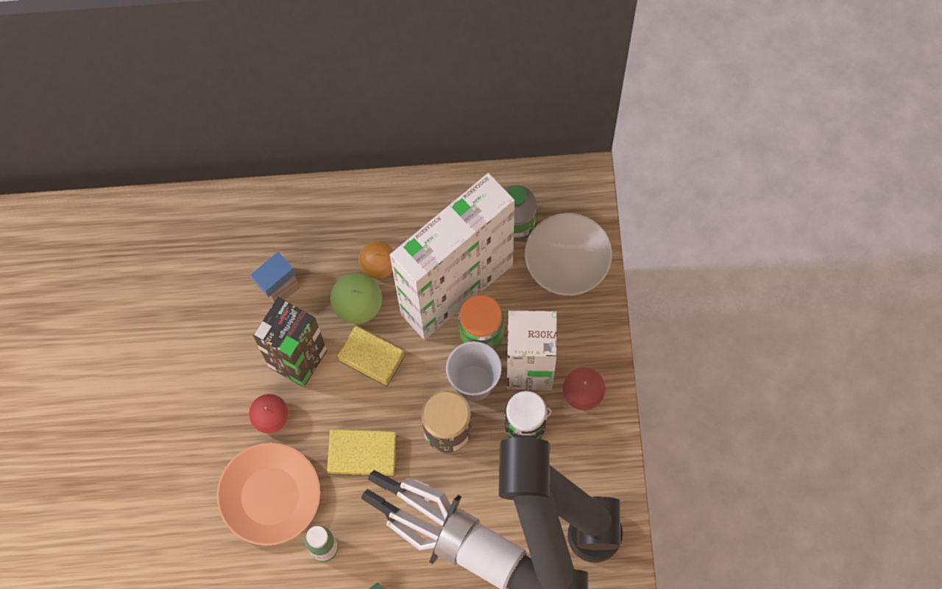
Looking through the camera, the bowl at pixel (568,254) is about 272 cm away.
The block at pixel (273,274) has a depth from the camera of 263 cm.
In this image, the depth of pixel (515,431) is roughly 255 cm.
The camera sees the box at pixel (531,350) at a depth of 247 cm.
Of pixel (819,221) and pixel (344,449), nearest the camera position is pixel (344,449).
